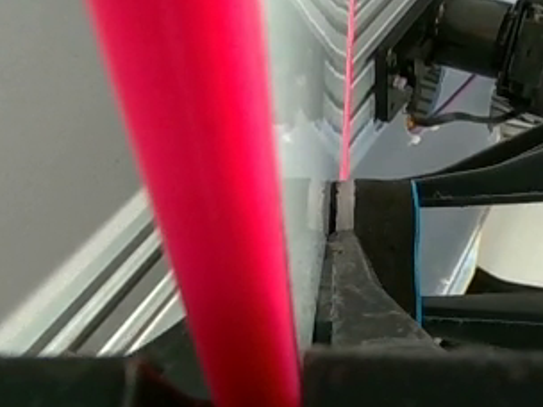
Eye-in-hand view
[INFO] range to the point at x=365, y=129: 51.6 centimeters
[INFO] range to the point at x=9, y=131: 23.9 centimeters
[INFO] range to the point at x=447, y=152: 73.6 centimeters
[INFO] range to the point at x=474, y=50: 53.5 centimeters
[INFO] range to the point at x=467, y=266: 112.7 centimeters
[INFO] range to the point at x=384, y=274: 15.1 centimeters
